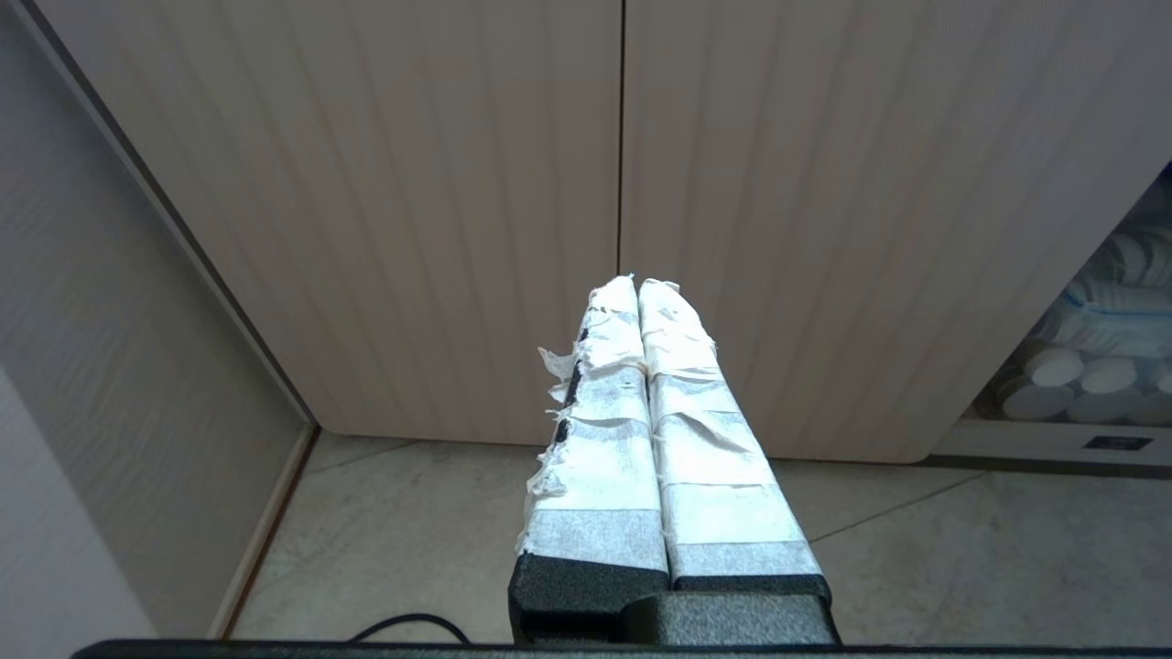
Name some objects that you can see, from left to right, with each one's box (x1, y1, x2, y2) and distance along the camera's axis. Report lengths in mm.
- beige wooden cabinet: [0, 3, 311, 659]; 627 mm
- beige wooden cabinet: [38, 0, 1172, 461]; 510 mm
- white plastic cup stack: [997, 375, 1074, 421]; 799 mm
- white plastic cup stack: [1017, 342, 1084, 387]; 744 mm
- white plastic cup stack: [1067, 387, 1143, 424]; 793 mm
- white plastic cup stack: [1079, 357, 1136, 394]; 748 mm

